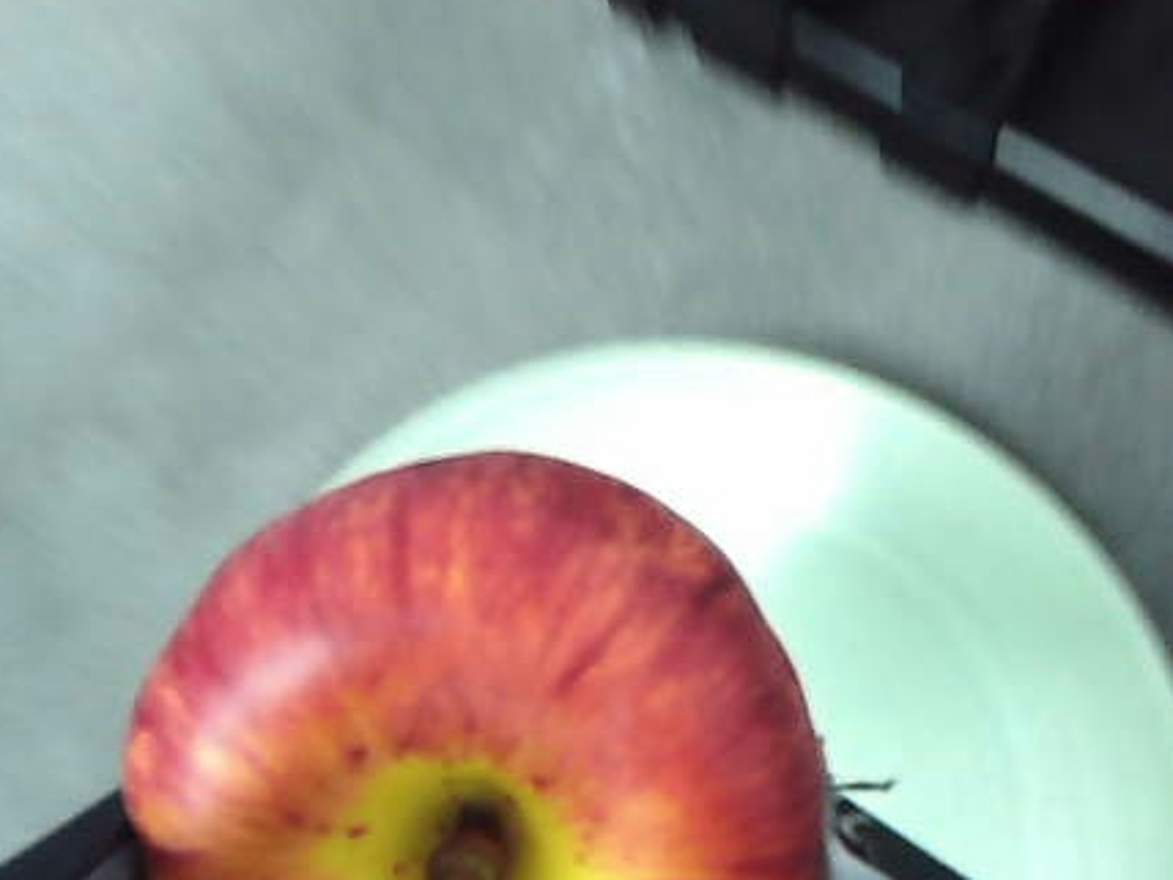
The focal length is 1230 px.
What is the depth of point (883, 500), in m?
0.255
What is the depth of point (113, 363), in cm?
33.1
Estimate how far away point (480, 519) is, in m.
0.109
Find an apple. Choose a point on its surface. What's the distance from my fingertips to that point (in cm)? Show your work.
Where the fingertips would meet: pixel (483, 810), depth: about 13.4 cm
Apple: pixel (472, 766), depth: about 10.8 cm
Forward = object depth - fingertip depth = 10.8 - 13.4 = -2.6 cm
Right of the fingertips: about -0.1 cm
Down from the fingertips: about -0.9 cm
Distance = sqrt(forward^2 + right^2 + down^2) = sqrt((-2.6)^2 + (-0.1)^2 + (-0.9)^2) = 2.8 cm
